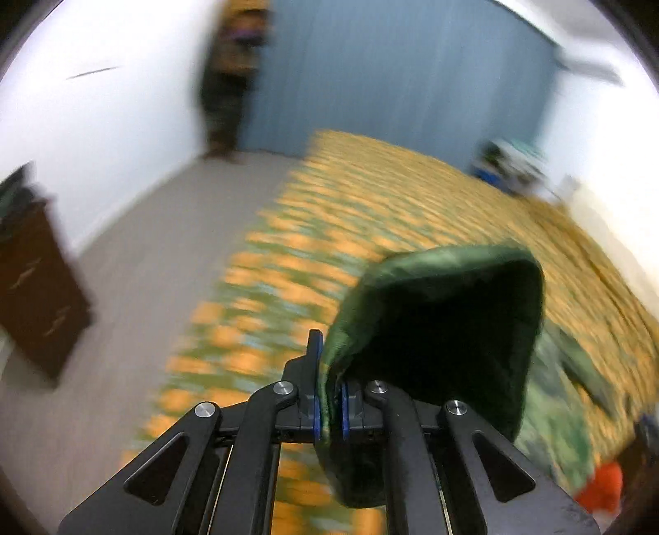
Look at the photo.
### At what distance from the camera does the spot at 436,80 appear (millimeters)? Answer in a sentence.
Looking through the camera, the spot at 436,80 is about 1524 mm away.

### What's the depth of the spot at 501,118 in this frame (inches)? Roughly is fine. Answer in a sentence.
In this image, the depth of the spot at 501,118 is roughly 64 in.

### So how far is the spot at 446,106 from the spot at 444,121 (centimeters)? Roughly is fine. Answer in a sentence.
The distance from the spot at 446,106 to the spot at 444,121 is 15 cm.

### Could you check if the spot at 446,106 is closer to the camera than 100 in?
yep

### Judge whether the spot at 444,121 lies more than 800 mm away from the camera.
yep

